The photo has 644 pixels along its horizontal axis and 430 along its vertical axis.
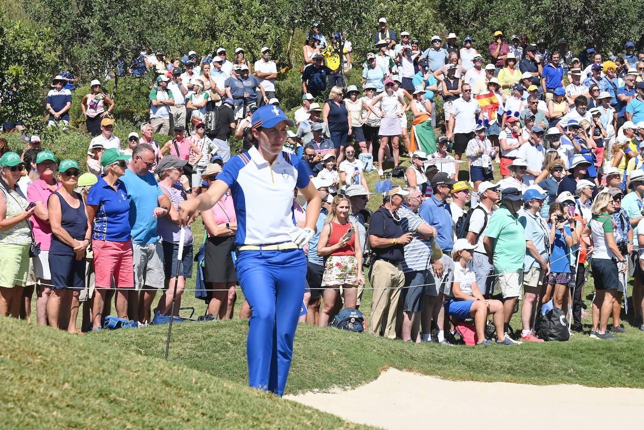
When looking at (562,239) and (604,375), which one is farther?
(562,239)

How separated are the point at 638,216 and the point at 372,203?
6.86 meters

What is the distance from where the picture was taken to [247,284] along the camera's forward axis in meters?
6.17

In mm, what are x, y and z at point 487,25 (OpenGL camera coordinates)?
(6035, 6926, -30469)

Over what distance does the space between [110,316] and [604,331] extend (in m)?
7.26

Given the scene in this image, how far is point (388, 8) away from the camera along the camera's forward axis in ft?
91.5

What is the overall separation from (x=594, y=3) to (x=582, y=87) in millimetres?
9100

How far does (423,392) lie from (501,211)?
3571mm

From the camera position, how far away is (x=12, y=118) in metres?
16.5

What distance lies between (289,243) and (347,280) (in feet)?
15.4

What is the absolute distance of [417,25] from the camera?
1105 inches

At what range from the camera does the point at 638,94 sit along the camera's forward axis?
1998 cm

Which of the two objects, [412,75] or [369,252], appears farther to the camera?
[412,75]

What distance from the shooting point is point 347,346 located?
9.78m

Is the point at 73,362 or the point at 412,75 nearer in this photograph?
the point at 73,362

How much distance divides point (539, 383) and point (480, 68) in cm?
1254

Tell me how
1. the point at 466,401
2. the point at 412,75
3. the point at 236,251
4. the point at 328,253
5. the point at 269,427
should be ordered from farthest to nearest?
the point at 412,75
the point at 328,253
the point at 466,401
the point at 236,251
the point at 269,427

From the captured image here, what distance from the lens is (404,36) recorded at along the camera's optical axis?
23.5 meters

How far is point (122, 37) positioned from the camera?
25531mm

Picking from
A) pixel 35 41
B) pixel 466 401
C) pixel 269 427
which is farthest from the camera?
pixel 35 41

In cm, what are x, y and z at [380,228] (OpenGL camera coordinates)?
(76, -18, -1082)

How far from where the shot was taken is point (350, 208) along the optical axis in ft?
36.2

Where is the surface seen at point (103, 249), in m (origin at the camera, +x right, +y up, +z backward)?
(-2.57, -0.40, -9.84)
